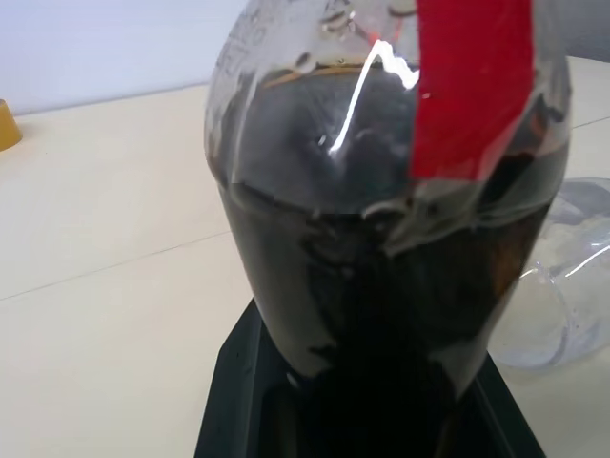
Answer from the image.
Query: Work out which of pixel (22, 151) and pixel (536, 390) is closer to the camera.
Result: pixel (536, 390)
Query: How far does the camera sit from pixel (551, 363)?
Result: around 176 millimeters
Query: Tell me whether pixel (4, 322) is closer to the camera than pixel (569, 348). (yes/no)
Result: no
